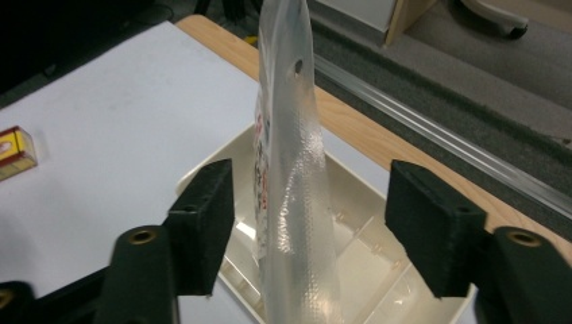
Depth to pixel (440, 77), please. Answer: Around 127.8 cm.
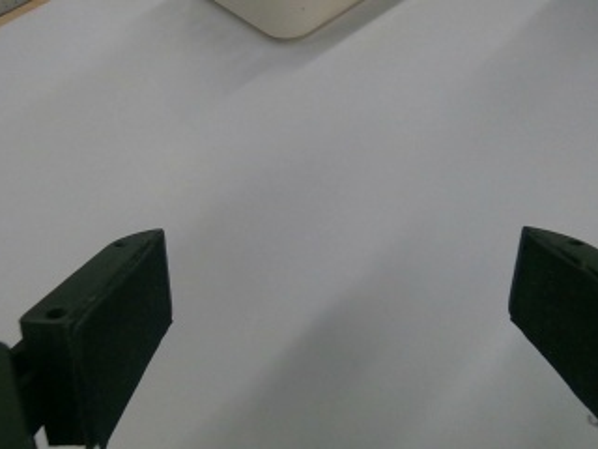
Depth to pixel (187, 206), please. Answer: Around 19.6 cm.
